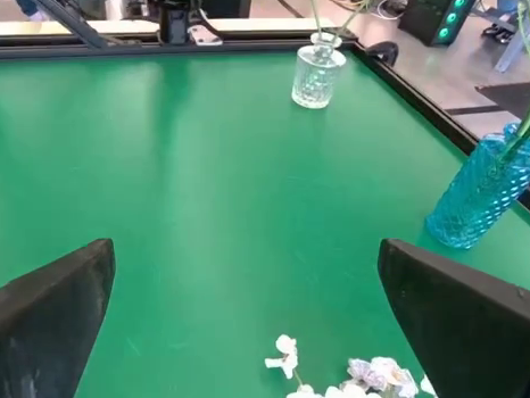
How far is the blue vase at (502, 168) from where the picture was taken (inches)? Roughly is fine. 13 in.
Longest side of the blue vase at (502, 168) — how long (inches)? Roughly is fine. 5 in.
